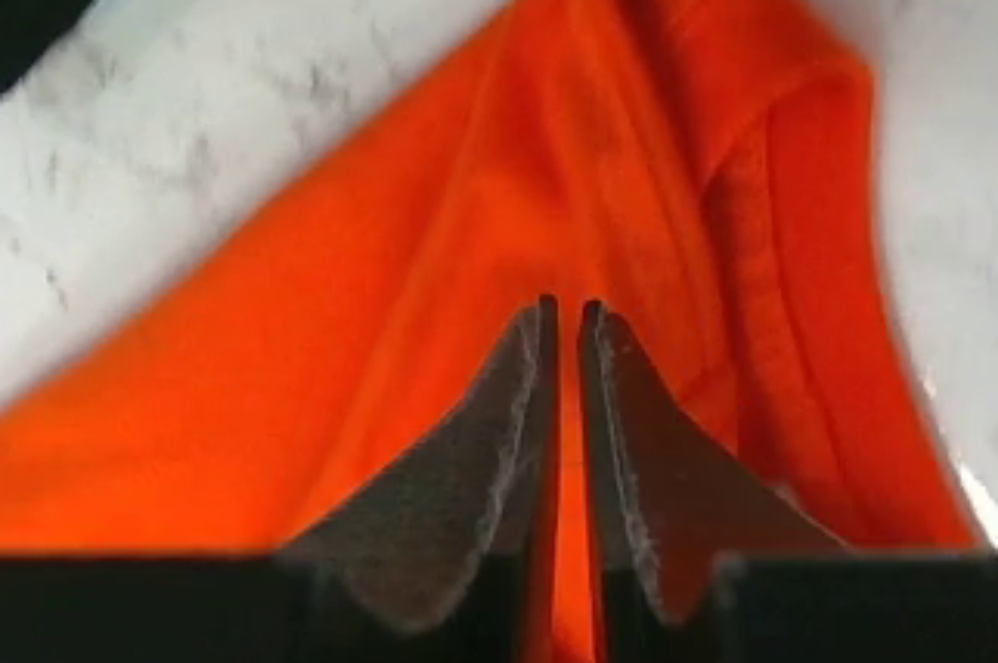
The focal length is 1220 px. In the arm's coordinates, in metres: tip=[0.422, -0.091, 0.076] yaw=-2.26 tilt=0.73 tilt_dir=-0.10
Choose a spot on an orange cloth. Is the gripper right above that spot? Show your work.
Orange cloth: at (646, 147)
Going straight down, the gripper lands at: (702, 225)
Gap right in the image ~ -0.010 m
Gap up in the image ~ 0.012 m
Image right, in the arm's axes = (cos(yaw), sin(yaw)) = (cos(-2.26), sin(-2.26)) = (-0.636, -0.772)
Image up, in the arm's axes = (-sin(yaw), cos(yaw)) = (0.772, -0.636)
Move = gap right * image right + gap up * image up = -0.010 * (-0.636, -0.772) + 0.012 * (0.772, -0.636) = (0.016, 0.000) m
Target = tip + move = (0.422, -0.091) + (0.016, 0.000) = (0.438, -0.091) m
Distance to move = sqrt(0.016**2 + 0.000**2) = 0.016 m
Lined up (within 0.02 m)? 0.016 < 0.02, so yes
